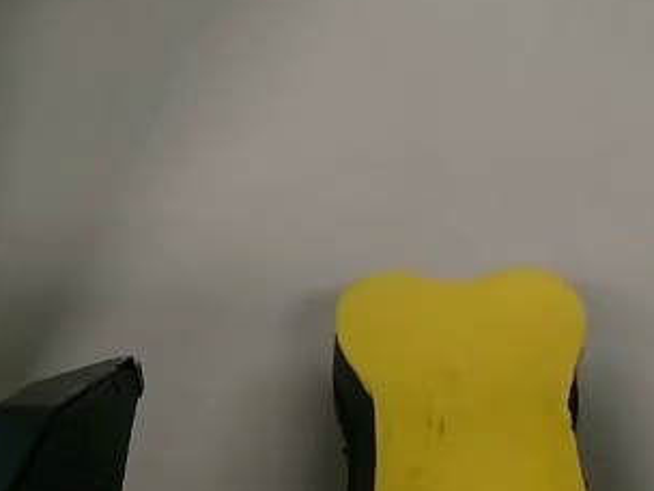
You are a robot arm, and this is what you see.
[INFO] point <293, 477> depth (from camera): 12 cm
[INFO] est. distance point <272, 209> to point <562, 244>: 5 cm
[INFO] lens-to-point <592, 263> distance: 14 cm
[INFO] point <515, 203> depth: 14 cm
